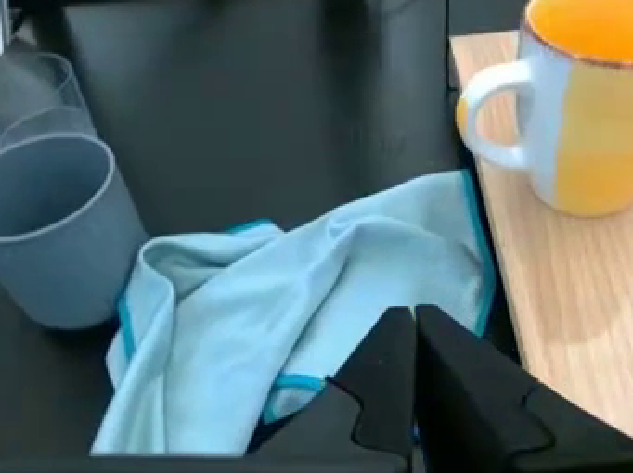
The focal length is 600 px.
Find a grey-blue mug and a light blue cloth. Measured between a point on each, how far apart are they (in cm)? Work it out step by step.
Grey-blue mug: pixel (21, 208), depth ~ 35.2 cm
Light blue cloth: pixel (251, 305), depth ~ 33.3 cm
Offset in the image plane ~ 15.0 cm
Depth offset = 35.2 - 33.3 = 1.9 cm
Total distance = sqrt(offset in the image plane**2 + depth offset**2) = sqrt(15.0**2 + 1.9**2) = 15.1 cm
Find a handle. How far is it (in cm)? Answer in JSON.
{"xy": [503, 76], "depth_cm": 27.6}
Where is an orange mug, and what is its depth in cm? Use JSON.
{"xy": [622, 32], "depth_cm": 29.9}
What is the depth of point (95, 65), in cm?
57.4
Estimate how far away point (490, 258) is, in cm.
36.1
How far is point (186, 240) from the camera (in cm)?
35.3
